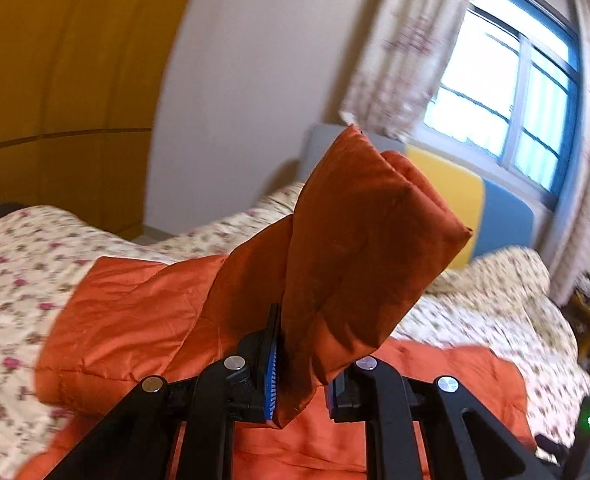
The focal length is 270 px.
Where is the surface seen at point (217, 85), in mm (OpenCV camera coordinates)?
(-418, -828, 1229)

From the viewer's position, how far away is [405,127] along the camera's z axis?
3.357 ft

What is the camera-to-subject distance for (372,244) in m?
0.067

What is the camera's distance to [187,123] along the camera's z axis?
133.5 centimetres

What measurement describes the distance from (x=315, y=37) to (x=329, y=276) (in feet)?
4.613

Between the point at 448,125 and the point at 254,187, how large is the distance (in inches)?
46.15

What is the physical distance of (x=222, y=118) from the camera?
1290 mm

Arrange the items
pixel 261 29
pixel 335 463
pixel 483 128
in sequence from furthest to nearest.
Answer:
pixel 483 128
pixel 261 29
pixel 335 463

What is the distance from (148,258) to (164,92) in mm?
1352

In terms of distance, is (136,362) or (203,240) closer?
(136,362)

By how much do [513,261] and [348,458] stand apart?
3.821 ft

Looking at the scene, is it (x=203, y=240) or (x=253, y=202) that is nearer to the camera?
(x=203, y=240)

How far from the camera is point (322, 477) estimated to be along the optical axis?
6.04 inches

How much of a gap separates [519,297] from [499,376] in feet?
2.927

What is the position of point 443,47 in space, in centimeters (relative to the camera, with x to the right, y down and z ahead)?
(64.9, -85.6, 82.3)

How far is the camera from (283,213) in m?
0.860

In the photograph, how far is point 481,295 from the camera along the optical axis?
0.910 m

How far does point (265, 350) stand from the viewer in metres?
0.079

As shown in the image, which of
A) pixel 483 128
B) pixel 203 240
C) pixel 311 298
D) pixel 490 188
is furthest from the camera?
pixel 483 128

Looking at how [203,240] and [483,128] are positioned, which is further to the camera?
[483,128]

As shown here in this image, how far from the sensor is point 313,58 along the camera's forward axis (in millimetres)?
1096

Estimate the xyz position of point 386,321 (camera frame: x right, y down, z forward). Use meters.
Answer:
(0.024, 0.021, 0.065)

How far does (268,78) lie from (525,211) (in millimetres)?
1421
